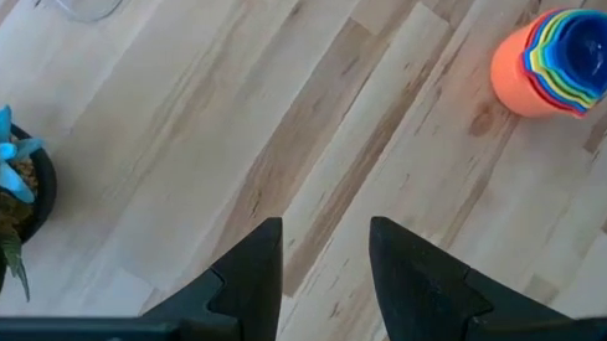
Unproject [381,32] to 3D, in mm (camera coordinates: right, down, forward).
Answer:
(69, -121, 354)

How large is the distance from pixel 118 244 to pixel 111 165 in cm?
6.3

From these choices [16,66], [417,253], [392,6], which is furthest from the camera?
[392,6]

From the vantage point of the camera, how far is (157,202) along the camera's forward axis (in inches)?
12.62

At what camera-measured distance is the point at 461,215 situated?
36.3 cm

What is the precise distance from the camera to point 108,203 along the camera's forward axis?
0.315m

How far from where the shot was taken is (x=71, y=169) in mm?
311

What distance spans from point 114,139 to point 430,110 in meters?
0.268

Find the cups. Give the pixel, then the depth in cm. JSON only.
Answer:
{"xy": [566, 58], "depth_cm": 30.1}

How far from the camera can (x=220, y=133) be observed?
0.330 m

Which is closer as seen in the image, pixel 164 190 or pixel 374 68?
pixel 164 190

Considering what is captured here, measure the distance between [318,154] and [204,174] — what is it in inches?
3.80

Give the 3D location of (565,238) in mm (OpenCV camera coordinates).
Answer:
(245, 64, 379)

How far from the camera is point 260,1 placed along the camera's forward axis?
0.338 metres

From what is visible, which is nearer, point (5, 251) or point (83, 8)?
point (5, 251)

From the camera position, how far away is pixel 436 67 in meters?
0.362

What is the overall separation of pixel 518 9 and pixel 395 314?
38.6 cm

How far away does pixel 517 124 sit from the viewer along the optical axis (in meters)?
0.374
